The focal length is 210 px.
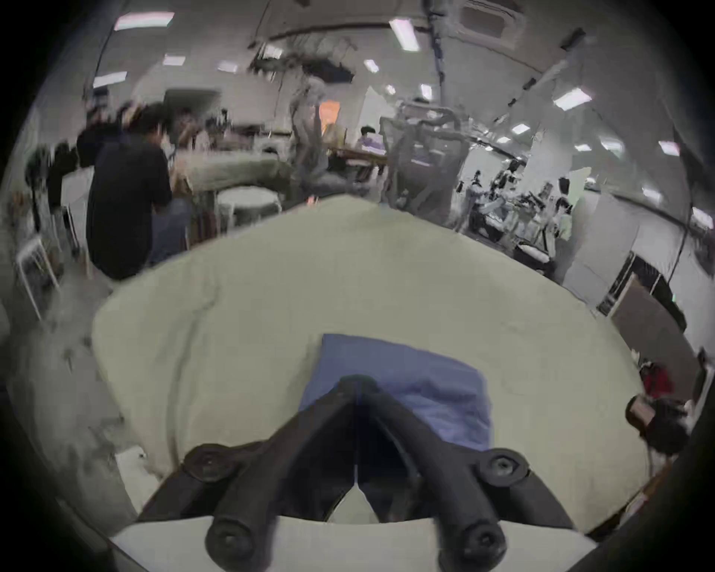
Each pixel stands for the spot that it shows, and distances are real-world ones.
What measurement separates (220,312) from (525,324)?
0.66 meters

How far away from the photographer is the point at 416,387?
173 millimetres

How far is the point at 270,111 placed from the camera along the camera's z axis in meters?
4.99

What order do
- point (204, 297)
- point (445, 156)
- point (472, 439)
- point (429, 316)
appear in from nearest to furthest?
1. point (472, 439)
2. point (204, 297)
3. point (429, 316)
4. point (445, 156)

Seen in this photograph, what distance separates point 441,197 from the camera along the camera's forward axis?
1.02m

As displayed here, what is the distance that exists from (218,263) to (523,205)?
4.14m

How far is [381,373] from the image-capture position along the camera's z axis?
184mm

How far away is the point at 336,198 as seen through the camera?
1.02 metres

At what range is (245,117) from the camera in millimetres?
4483

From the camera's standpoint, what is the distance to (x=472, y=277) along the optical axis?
571 millimetres

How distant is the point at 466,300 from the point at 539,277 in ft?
2.32

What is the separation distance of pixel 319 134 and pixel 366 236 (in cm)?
98.0

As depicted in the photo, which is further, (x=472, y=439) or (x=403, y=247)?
(x=403, y=247)

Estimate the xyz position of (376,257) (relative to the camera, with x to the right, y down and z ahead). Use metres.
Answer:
(0.048, -0.077, 0.545)

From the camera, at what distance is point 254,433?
167mm

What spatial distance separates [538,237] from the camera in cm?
264.1

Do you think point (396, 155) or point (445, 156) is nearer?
point (445, 156)

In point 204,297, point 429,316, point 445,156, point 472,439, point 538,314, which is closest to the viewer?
point 472,439

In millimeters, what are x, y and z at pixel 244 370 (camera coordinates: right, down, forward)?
(-139, 103, 223)

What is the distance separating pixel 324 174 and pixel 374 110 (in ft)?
20.48

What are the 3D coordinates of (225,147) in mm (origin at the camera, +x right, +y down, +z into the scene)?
(-1791, -1878, 2089)

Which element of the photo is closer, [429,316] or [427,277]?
[429,316]

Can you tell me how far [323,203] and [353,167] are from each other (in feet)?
1.93
